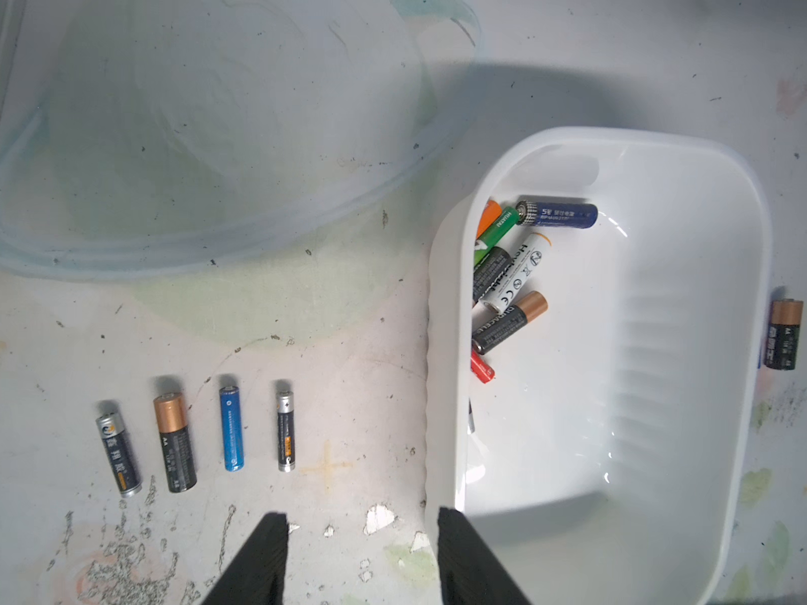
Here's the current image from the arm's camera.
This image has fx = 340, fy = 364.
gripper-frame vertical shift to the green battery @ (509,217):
Up 1.9 inches.
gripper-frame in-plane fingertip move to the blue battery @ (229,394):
Left 2.8 inches, down 1.1 inches.
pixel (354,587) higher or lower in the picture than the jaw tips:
Lower.
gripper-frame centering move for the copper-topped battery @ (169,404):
Left 3.9 inches, down 1.1 inches.
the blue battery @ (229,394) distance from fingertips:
4.4 inches.
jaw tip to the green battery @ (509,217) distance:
6.5 inches.
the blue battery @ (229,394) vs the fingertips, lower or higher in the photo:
Higher.
